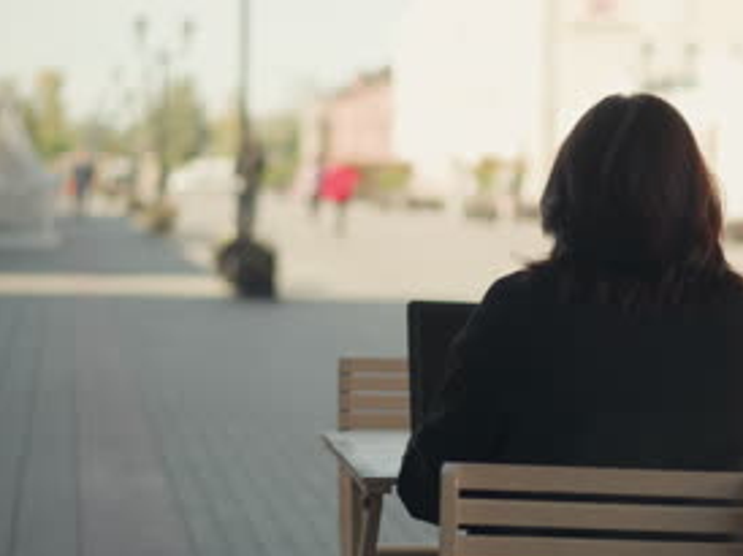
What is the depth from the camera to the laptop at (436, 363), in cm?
429.3
